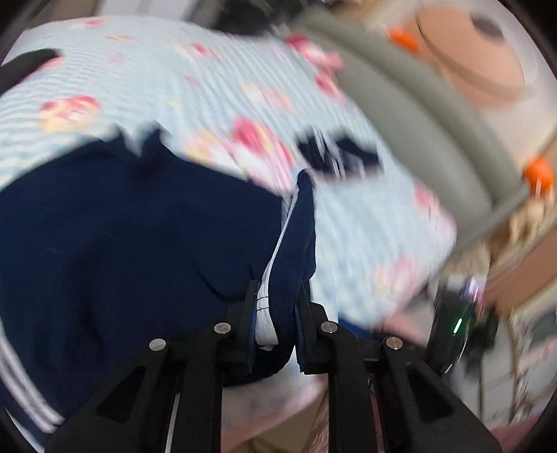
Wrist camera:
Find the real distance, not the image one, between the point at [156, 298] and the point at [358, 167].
Approximately 41.5cm
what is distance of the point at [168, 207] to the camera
Approximately 18.1cm
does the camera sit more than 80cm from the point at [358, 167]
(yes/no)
No
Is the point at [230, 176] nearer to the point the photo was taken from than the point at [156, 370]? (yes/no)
No
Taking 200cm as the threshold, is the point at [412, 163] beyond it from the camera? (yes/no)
No
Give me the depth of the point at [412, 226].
Approximately 40.8cm
